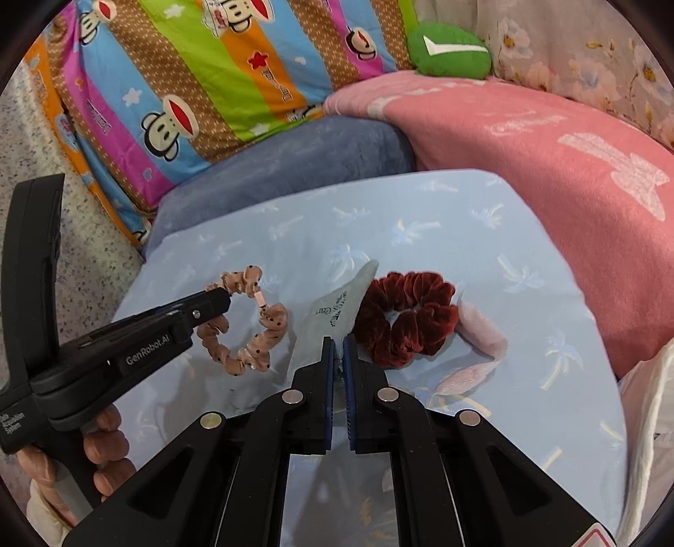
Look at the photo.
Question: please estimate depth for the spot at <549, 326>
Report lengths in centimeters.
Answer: 15.5 centimeters from the camera.

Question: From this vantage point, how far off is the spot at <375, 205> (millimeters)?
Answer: It's roughly 314 millimeters from the lens.

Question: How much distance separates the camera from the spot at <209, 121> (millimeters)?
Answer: It's roughly 648 millimeters from the lens.

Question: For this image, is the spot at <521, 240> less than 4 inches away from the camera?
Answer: no

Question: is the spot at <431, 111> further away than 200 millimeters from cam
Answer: yes

